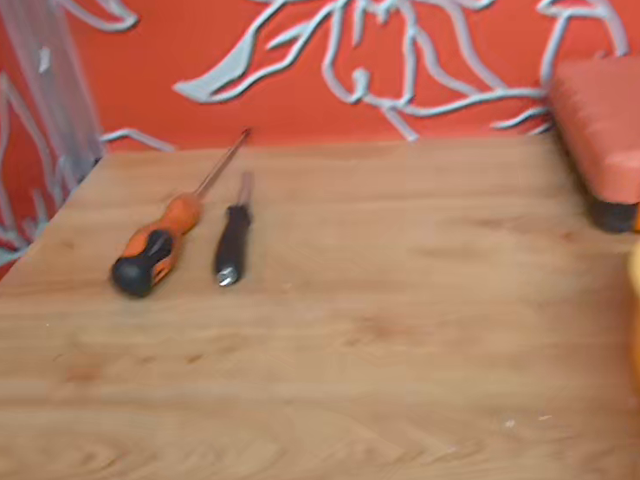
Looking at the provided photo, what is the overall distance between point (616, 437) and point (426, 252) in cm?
17.5

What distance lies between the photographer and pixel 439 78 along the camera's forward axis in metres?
0.538

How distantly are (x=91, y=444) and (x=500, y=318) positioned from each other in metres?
0.248

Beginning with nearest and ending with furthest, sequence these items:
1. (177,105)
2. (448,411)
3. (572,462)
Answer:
(572,462)
(448,411)
(177,105)

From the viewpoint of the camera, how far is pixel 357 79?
541 mm

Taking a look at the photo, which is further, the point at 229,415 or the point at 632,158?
the point at 632,158

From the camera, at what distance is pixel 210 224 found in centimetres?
48.4

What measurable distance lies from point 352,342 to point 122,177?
32.4 centimetres

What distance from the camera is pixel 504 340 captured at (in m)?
0.343

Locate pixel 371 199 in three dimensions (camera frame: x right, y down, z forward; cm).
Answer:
(4.4, -3.1, 48.7)

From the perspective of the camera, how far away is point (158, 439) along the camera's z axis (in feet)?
1.045

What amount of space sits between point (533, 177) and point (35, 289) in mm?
403

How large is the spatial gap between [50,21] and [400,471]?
0.481 meters

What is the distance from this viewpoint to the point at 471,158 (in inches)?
20.46

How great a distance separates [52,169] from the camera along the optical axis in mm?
581

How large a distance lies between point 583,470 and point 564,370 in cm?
6.0

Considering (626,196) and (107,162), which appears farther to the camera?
(107,162)

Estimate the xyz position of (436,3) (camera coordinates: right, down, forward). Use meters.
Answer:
(0.102, -0.190, 0.502)

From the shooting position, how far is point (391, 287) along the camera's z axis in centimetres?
39.6

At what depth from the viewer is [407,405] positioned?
316 millimetres

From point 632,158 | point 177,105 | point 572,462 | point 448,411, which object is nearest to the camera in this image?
point 572,462

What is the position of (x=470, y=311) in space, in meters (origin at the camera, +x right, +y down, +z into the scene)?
(0.096, 0.043, 0.366)

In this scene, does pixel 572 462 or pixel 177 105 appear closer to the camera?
pixel 572 462
